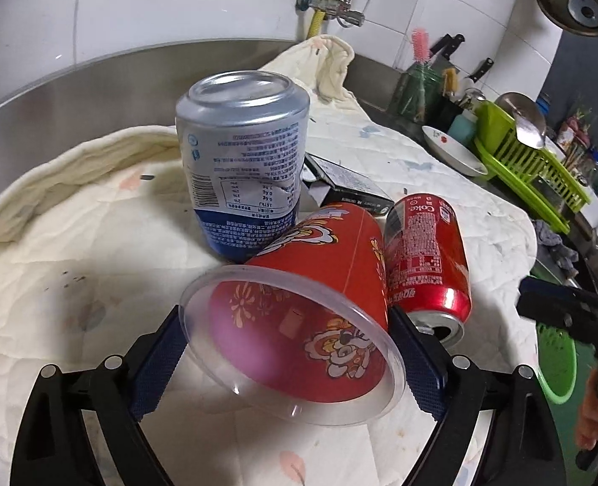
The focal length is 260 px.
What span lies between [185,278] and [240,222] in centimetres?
5.6

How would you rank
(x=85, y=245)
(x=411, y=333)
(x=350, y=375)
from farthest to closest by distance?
(x=85, y=245), (x=350, y=375), (x=411, y=333)

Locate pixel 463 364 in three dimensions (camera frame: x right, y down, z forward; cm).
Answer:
(5.5, 4.0, 6.7)

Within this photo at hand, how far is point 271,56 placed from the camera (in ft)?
1.087

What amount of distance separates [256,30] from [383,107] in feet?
1.405

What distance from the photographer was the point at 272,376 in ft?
0.400

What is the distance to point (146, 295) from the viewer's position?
140 millimetres

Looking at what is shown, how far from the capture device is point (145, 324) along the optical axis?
0.128 meters

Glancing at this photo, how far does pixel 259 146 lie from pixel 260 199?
0.032m

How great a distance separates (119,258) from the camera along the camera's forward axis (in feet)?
0.487

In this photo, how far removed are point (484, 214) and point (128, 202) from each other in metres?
0.479

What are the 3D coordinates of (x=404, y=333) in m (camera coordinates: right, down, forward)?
(0.041, 0.035, 0.092)

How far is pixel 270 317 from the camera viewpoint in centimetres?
12.5

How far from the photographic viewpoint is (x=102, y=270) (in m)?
0.138

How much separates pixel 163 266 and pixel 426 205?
193mm

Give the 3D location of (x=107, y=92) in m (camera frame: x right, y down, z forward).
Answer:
(-0.160, -0.126, 0.147)

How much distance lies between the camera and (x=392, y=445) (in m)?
0.117

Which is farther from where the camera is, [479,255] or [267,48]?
[267,48]

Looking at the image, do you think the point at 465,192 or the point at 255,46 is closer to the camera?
the point at 255,46

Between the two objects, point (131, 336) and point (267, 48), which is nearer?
point (131, 336)

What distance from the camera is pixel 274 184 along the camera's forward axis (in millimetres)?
125

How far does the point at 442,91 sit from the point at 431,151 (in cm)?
30.2

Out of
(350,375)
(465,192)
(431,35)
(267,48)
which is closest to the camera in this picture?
(350,375)
